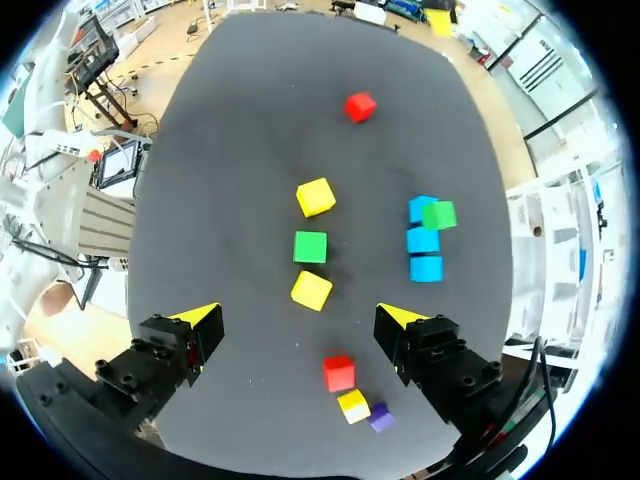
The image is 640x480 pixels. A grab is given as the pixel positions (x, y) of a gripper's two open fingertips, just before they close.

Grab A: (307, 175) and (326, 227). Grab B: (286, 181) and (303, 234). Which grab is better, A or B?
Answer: A

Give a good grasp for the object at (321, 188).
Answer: [[291, 209], [334, 193]]

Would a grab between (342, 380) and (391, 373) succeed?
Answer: No

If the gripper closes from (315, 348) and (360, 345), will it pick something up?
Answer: No

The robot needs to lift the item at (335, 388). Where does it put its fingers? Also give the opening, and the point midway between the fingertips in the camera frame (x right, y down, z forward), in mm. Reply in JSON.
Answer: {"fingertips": [[314, 372], [357, 366]], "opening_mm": 52, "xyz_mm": [34, 159, 207]}

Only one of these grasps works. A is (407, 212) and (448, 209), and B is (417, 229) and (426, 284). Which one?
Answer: A

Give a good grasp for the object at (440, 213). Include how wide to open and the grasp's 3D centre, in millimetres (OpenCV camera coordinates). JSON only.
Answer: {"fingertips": [[414, 197], [446, 254]], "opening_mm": 83, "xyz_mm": [149, -8, 223]}

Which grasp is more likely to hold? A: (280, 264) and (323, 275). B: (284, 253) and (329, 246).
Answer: B

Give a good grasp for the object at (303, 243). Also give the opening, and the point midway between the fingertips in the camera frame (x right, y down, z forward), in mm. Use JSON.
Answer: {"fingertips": [[283, 248], [330, 249]], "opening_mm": 50, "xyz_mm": [0, 16, 224]}

